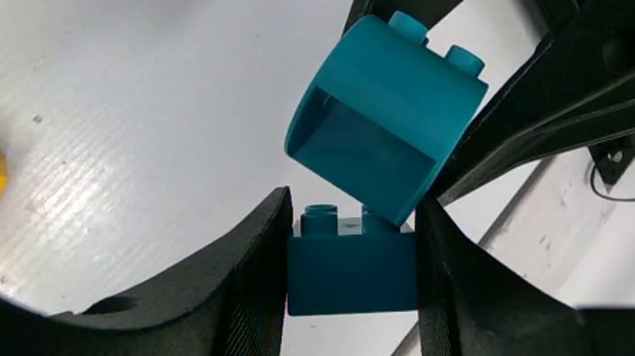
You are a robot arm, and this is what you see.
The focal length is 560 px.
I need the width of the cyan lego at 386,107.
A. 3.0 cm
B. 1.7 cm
A
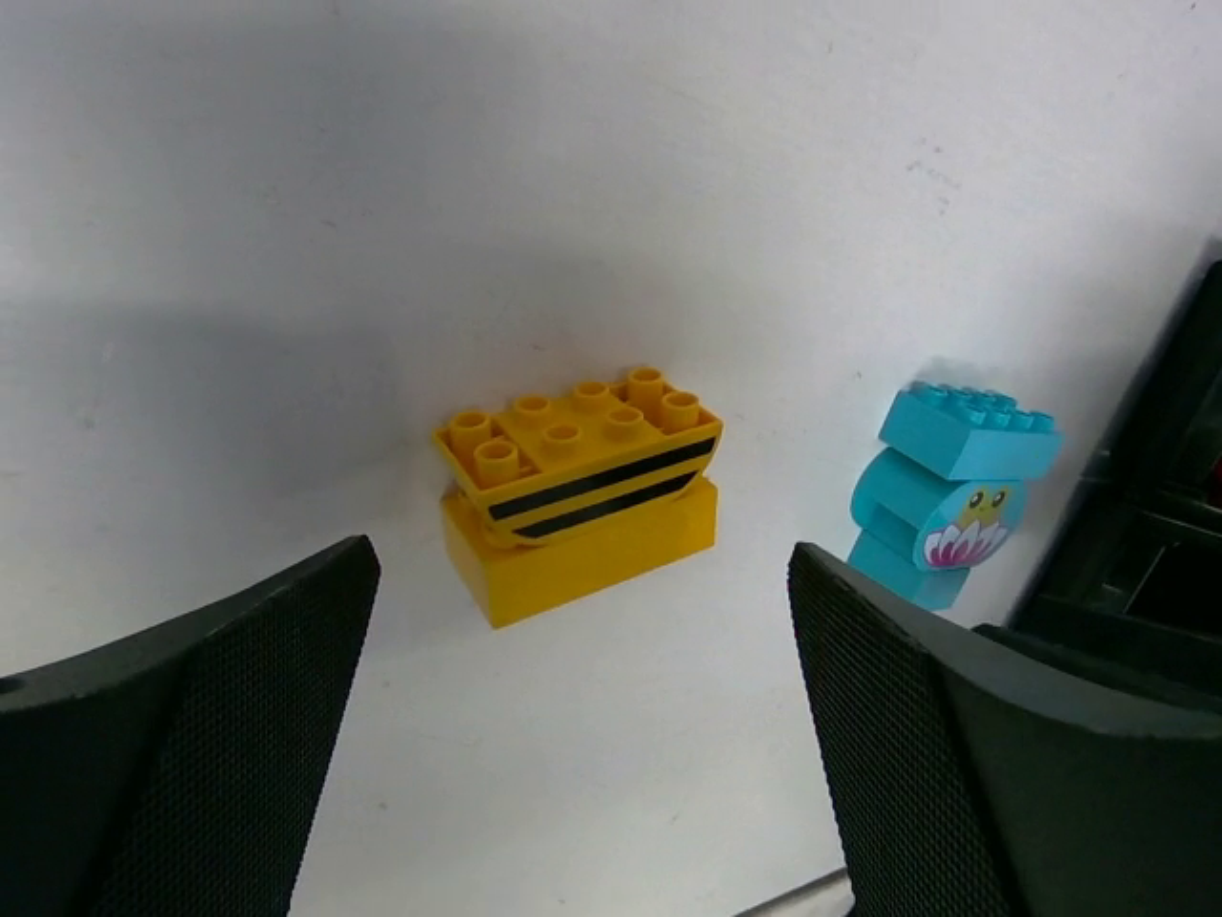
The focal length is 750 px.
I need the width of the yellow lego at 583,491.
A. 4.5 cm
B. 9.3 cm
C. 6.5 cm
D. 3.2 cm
C
